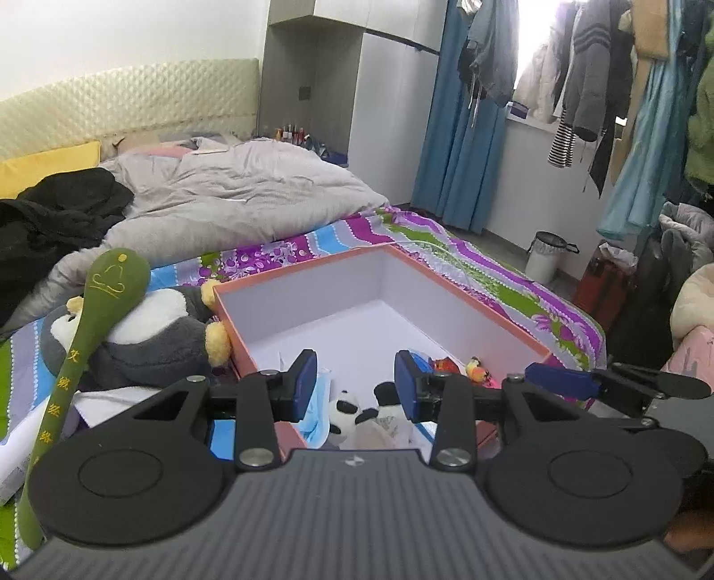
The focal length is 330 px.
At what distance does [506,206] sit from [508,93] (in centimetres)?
114.3

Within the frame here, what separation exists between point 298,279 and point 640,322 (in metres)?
1.506

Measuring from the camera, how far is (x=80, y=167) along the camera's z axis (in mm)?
1088

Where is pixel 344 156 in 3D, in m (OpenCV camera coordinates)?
(-0.072, -0.753, 1.945)

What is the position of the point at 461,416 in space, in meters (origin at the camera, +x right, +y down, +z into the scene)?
(0.026, 0.034, 0.076)

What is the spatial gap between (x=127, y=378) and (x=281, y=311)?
25.5cm

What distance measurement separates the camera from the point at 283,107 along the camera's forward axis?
1.915 meters

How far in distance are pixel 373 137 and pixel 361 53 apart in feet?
1.847

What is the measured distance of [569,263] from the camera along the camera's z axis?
6.348 ft

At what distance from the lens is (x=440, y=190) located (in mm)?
2416

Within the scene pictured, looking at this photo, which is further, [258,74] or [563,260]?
[563,260]

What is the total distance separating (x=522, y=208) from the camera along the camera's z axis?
210.4 cm

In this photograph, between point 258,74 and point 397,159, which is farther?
point 397,159

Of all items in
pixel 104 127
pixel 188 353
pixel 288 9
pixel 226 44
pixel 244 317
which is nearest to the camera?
pixel 188 353

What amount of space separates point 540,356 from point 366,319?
301 millimetres

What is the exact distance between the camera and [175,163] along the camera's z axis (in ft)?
3.228

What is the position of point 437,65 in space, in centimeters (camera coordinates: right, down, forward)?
(58.1, -154.0, 199.2)

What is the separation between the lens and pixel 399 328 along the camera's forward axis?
0.564 metres

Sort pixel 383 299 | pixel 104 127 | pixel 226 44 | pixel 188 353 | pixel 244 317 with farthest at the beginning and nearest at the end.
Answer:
pixel 226 44 → pixel 104 127 → pixel 383 299 → pixel 244 317 → pixel 188 353

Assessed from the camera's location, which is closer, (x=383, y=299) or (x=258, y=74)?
(x=383, y=299)

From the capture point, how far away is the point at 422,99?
2.086 m

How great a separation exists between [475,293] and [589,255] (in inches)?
68.59

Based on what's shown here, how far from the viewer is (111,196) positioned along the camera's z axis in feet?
2.357
